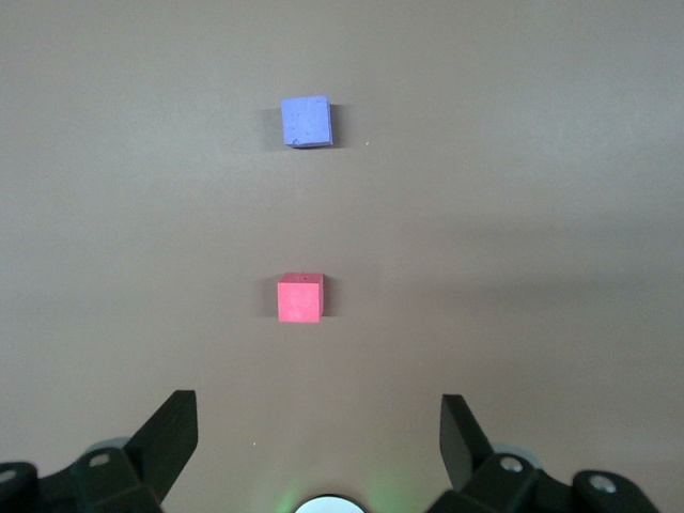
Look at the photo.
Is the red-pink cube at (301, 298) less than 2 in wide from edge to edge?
no
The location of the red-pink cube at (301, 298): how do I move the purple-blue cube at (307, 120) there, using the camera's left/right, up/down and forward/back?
0.5 in to the left, 9.4 in down and 1.9 in forward
